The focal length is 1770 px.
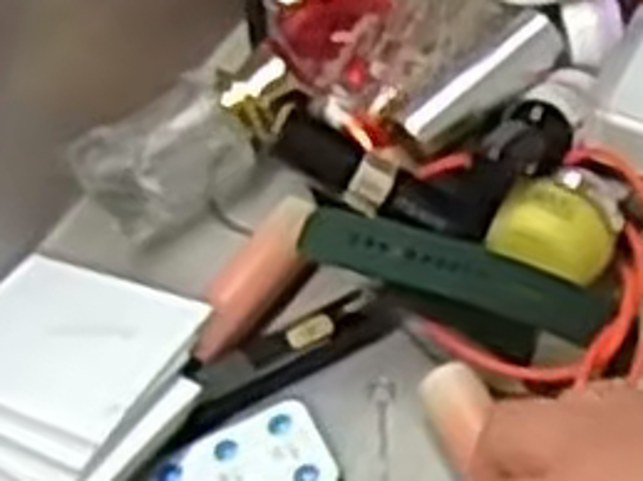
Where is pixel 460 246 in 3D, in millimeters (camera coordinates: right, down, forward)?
(48, 2, 606)

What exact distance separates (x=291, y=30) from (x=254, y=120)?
0.042 m

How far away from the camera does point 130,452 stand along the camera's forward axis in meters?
0.607

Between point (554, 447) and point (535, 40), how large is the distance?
0.214 meters

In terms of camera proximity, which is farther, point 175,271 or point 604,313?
point 175,271

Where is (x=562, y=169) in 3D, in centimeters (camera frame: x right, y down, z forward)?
(8.6, -2.5, 62.7)

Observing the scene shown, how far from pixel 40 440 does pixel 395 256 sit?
134 mm

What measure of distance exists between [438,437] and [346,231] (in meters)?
0.077

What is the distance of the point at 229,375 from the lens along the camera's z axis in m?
0.621

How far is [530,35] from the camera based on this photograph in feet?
2.172

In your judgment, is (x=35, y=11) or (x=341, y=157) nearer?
(x=341, y=157)

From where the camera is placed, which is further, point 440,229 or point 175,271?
point 175,271

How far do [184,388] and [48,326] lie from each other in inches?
2.45

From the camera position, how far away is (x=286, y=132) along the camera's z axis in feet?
2.024

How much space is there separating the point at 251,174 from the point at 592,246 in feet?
0.470

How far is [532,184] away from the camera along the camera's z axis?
62.1 centimetres

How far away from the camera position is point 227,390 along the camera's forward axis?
0.620 metres

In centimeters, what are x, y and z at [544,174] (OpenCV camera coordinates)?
(8.0, -2.4, 63.0)

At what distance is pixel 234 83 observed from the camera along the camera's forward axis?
0.671 meters

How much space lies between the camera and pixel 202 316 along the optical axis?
0.623 metres

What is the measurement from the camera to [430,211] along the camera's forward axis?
0.625 m
